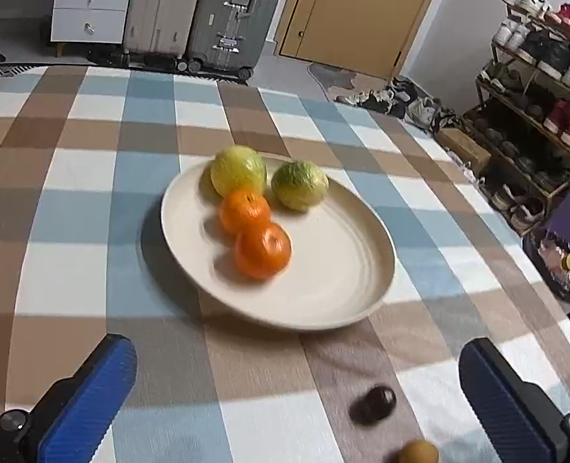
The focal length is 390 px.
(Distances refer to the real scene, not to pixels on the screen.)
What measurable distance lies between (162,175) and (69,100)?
19.3 centimetres

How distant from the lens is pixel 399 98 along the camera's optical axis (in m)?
2.237

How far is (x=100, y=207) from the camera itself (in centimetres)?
30.5

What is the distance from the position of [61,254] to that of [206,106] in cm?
30.2

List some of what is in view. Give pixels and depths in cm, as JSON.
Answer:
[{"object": "shoe rack", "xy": [553, 102], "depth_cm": 135.0}]

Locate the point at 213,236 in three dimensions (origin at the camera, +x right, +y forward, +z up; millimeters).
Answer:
(-58, 316, -4)

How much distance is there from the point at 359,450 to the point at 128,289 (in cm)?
19.0

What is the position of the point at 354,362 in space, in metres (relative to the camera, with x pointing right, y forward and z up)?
(0.050, 0.269, -0.096)

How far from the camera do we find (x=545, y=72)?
4.174 ft

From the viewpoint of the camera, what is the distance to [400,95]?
2.237 meters

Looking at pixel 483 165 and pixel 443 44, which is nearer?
pixel 483 165

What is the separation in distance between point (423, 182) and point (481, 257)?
0.140 metres

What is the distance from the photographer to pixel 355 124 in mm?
591

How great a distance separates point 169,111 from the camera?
17.82 inches

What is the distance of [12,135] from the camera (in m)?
0.333

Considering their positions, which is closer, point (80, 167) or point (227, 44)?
point (80, 167)

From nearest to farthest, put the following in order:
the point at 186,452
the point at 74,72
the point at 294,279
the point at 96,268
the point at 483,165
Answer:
1. the point at 186,452
2. the point at 96,268
3. the point at 294,279
4. the point at 74,72
5. the point at 483,165

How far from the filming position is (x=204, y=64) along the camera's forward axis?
5.489 feet
